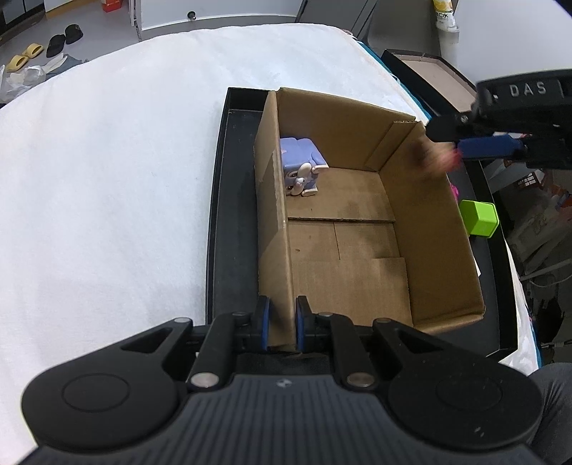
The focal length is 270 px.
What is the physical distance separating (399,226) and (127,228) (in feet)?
0.913

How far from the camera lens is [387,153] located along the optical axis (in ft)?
0.900

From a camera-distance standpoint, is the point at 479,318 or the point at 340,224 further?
the point at 340,224

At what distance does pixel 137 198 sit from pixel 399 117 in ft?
0.899

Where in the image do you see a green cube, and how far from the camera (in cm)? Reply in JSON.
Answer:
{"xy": [479, 218], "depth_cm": 28.6}

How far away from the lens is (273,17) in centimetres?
117.4

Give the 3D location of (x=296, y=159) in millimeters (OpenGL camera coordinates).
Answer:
(11, 70, -231)

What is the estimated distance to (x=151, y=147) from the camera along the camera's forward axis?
25.9 centimetres

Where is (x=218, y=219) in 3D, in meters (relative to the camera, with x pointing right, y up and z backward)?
(-0.061, 0.018, -0.246)

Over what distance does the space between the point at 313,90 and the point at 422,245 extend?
27.3 cm

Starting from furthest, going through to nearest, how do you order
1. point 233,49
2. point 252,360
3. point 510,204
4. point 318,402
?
point 510,204
point 233,49
point 252,360
point 318,402

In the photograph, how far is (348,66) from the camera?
1.325 ft

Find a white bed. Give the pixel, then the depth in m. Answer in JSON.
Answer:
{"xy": [107, 179], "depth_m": 0.234}

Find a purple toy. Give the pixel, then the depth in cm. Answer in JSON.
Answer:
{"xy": [300, 166], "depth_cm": 23.2}

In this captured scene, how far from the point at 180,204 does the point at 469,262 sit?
0.267 metres

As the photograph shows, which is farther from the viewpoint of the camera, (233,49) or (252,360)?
(233,49)

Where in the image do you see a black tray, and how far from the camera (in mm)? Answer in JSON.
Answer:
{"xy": [229, 222], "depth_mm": 247}

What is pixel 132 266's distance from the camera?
0.212m

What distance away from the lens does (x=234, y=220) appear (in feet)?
0.818

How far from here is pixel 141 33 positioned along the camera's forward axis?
0.896 m

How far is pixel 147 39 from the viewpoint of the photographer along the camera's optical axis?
0.941m

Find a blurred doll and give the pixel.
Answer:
(434, 157)

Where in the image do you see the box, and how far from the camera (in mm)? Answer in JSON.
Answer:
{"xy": [358, 265], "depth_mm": 248}
